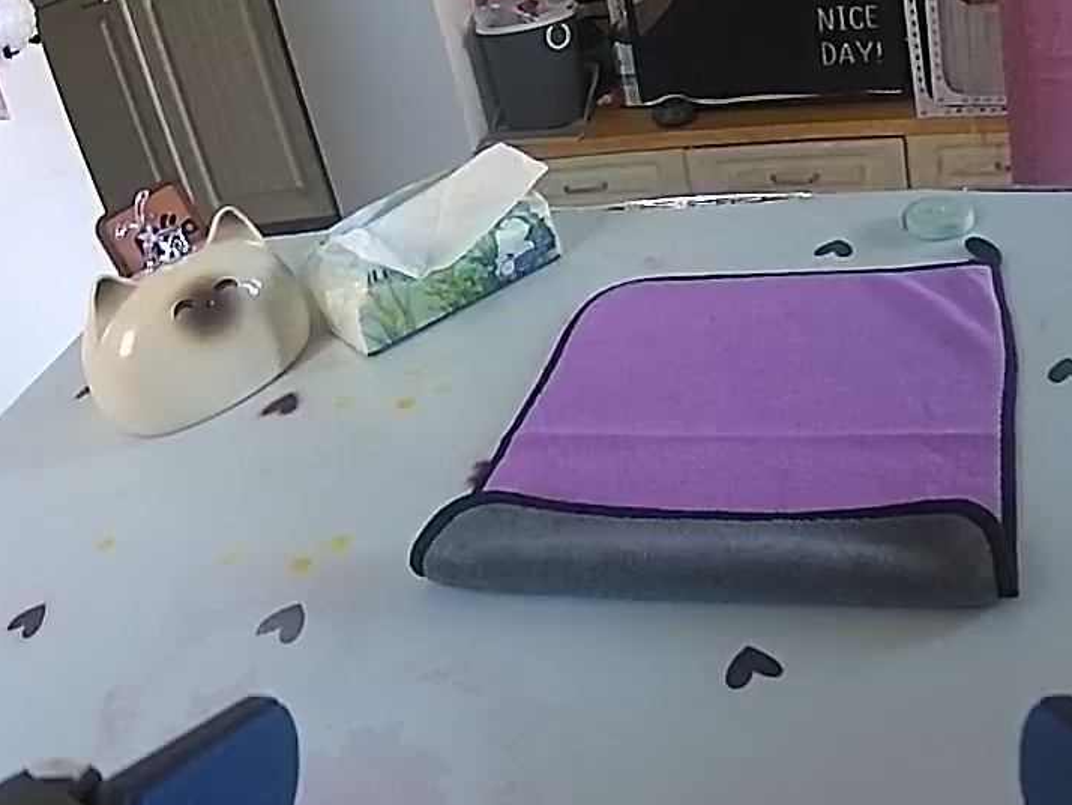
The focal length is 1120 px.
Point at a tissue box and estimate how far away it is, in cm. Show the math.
Position in the image: (431, 272)
Opposite edges: (320, 306), (537, 195)
Span in the image = sqrt((537 - 320)^2 + (306 - 195)^2) = 244 px
True span: about 18.0 cm
Distance = focal length * true span / span in the image = 1120 * 18.0 / 244 = 82.6 cm
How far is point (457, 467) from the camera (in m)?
0.661
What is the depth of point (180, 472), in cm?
71.0
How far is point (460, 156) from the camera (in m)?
2.564
